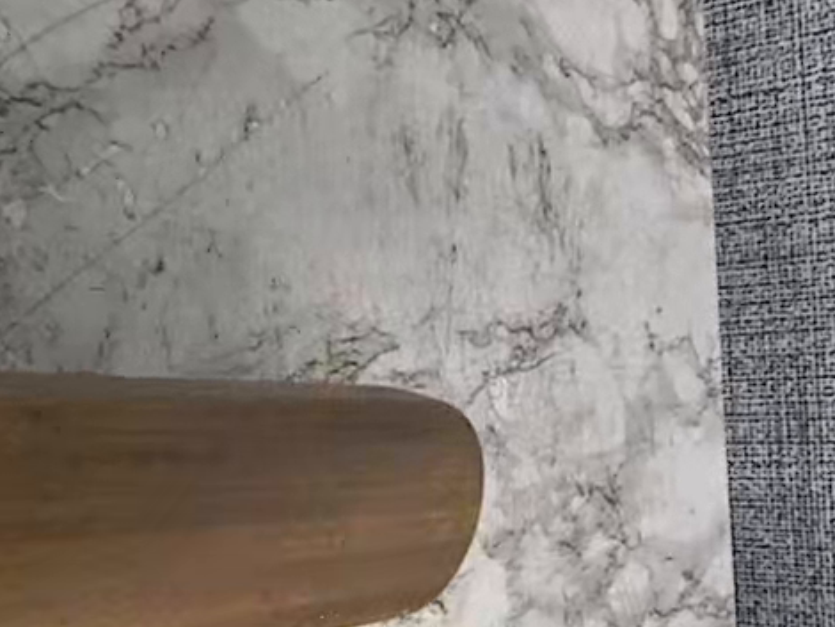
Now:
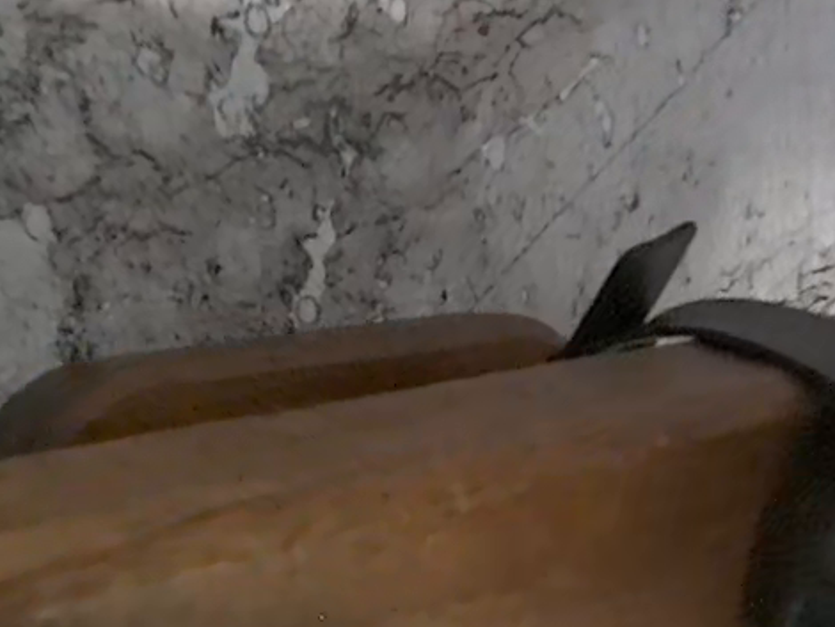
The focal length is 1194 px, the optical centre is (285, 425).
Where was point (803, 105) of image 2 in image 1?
[322, 202]
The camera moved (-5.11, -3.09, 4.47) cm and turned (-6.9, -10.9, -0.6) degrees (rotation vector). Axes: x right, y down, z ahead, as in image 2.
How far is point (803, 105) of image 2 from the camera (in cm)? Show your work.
Same point in image 1: (322, 202)
Lens distortion: small, but non-square pixels can throw off triangulation
Depth: about 30.3 cm
